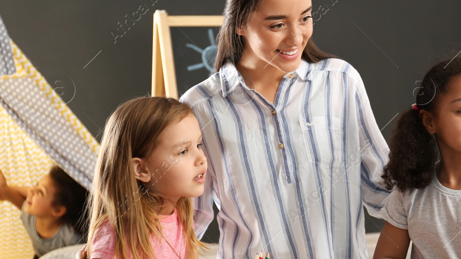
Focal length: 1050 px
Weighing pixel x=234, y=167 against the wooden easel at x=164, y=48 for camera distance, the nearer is pixel x=234, y=167.
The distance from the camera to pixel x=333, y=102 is two hundred forty-four centimetres.
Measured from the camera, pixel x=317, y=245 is two hundred forty centimetres away.
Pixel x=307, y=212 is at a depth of two hundred thirty-nine centimetres.
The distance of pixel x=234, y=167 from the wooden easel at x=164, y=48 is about one hundred seventy-four centimetres.
